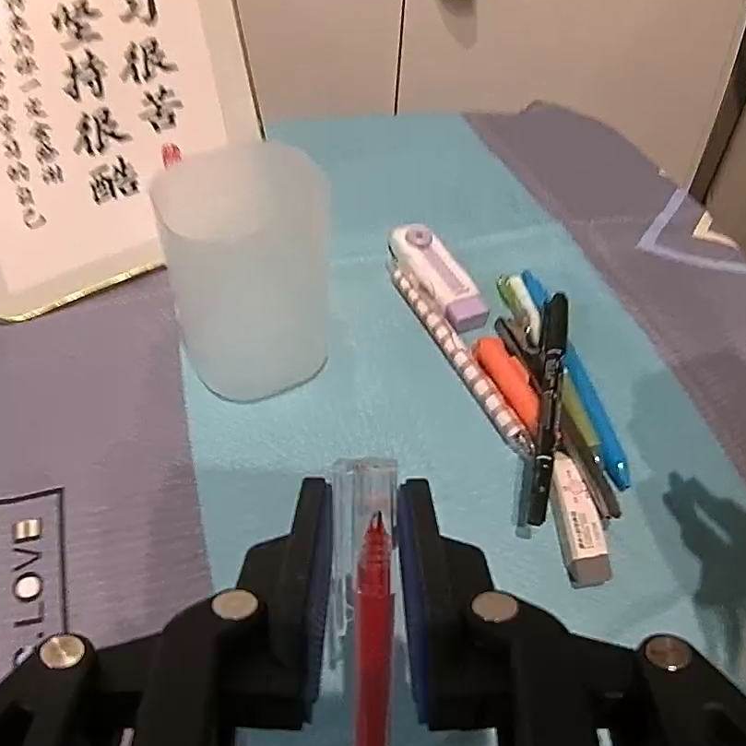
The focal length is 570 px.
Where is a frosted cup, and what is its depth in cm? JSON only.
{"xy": [242, 212], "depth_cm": 20.1}
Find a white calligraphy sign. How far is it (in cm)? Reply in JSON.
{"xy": [74, 29], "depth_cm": 24.2}
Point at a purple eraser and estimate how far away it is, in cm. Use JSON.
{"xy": [468, 313], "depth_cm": 29.1}
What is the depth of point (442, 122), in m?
0.466
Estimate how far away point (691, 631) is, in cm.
18.8
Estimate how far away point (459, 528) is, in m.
0.222
